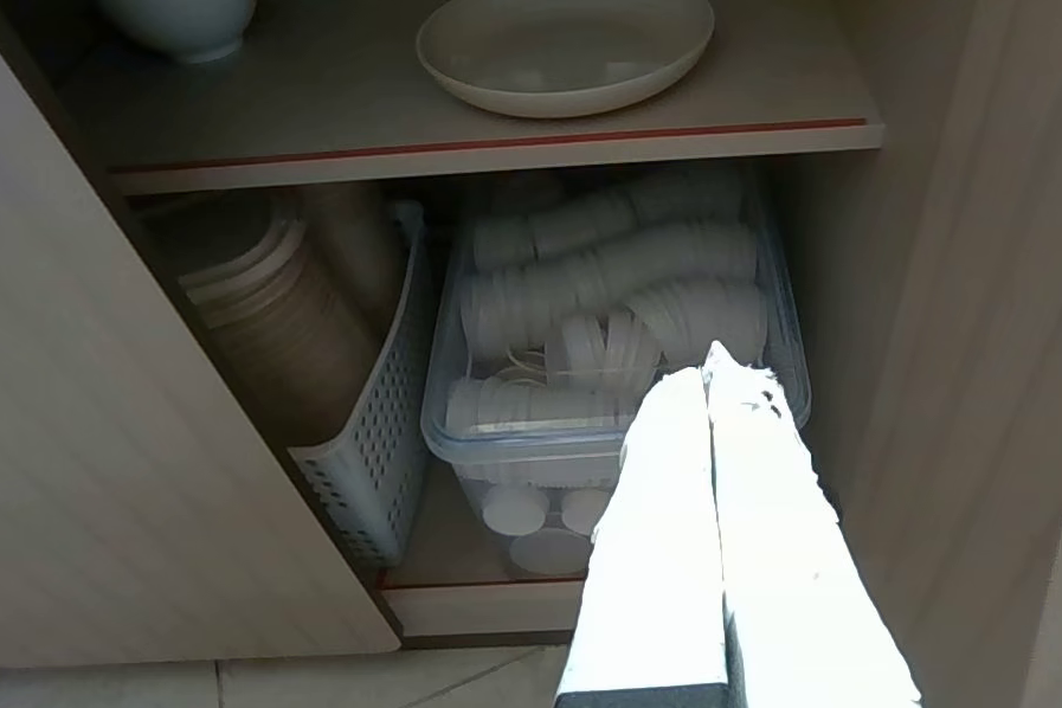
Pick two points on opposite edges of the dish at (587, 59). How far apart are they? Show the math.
True size ≈ 18.9 cm
Opposite edges: (418, 59), (699, 59)
Apparent size = 699 - 418 = 281 px
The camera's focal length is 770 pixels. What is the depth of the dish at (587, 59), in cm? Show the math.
Depth = focal length · true size / apparent size = 770 · 18.9 / 281 = 51.8 cm
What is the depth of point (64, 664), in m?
0.75
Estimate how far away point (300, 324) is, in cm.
61.2
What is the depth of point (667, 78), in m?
0.48
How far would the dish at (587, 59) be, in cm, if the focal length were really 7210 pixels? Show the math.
Depth = focal length · true size / apparent size = 7210 · 18.9 / 281 = 484.9 cm
